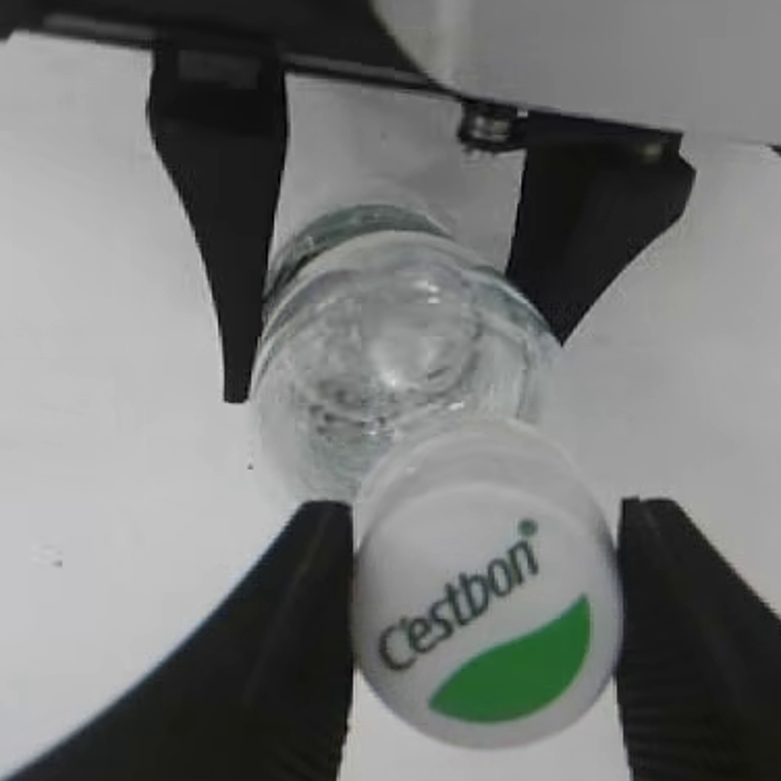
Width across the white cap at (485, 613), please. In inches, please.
1 inch
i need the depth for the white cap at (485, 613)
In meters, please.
0.10 meters
